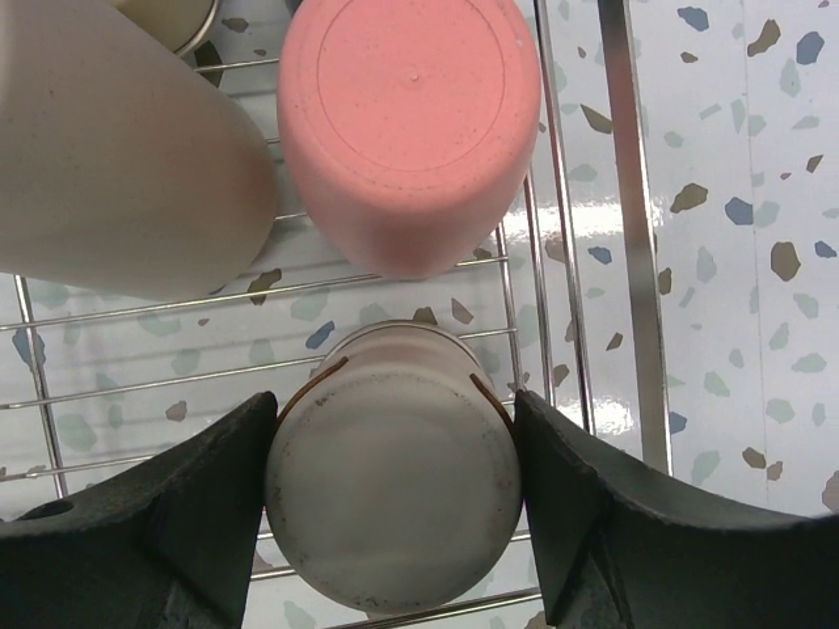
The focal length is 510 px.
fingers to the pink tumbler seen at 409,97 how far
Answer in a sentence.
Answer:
I estimate 8.4 cm.
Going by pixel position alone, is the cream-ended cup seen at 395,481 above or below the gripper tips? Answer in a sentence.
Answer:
In the 2D image, the cream-ended cup seen at 395,481 is below the gripper tips.
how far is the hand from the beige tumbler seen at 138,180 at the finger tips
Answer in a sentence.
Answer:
I'd put it at 8.6 cm.
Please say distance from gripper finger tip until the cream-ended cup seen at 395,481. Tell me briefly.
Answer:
3.1 cm in a straight line.
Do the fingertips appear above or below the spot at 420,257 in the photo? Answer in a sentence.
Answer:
In the photo, the fingertips are below the spot at 420,257.
